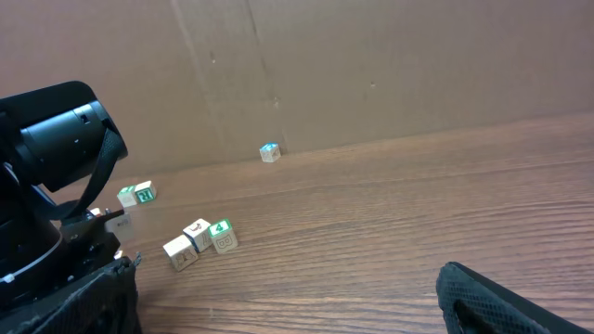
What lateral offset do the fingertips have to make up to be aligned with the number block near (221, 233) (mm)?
That's 97 millimetres to the left.

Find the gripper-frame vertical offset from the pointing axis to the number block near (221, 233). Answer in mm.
It's 173 millimetres down in the gripper's frame.

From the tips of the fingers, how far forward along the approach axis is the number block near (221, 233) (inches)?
Close to 9.8 inches.

